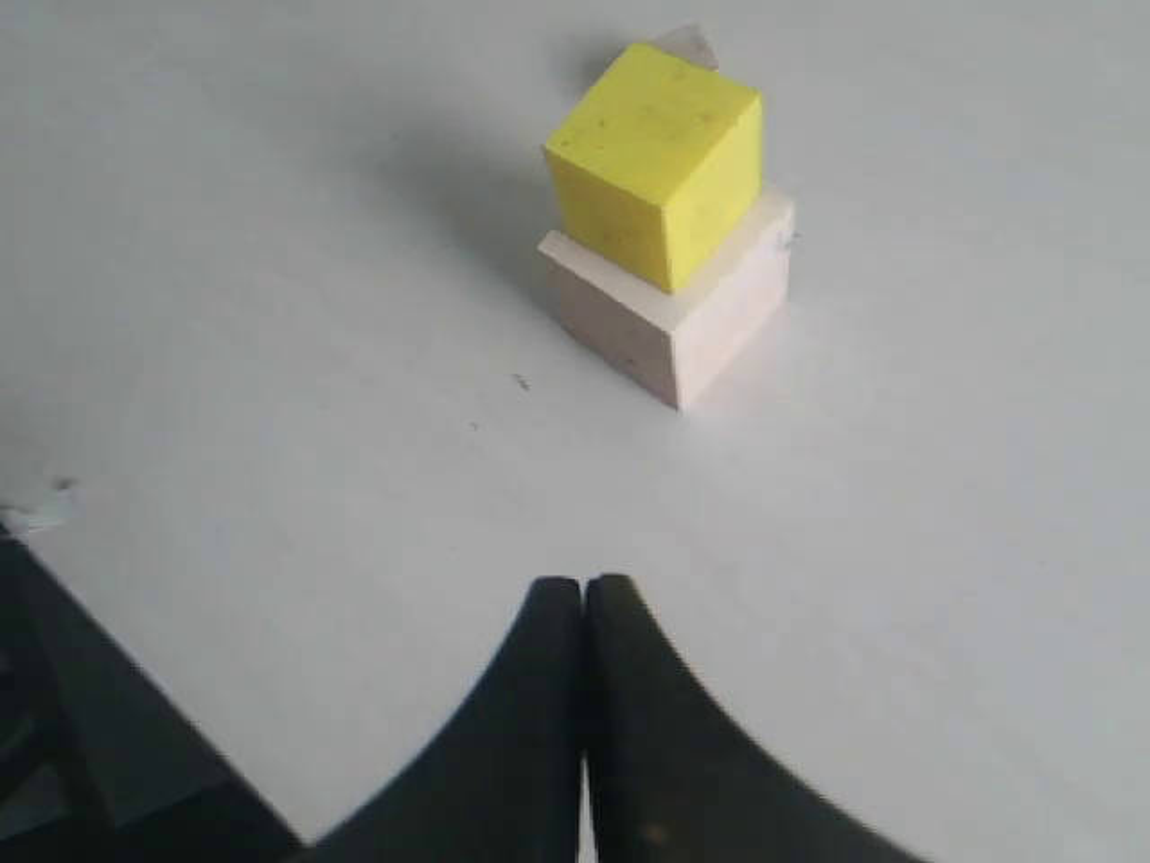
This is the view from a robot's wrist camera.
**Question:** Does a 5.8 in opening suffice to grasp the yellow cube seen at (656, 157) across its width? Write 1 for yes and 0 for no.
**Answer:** 1

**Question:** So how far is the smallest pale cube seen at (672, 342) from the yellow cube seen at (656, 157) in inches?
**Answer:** 3.1 in

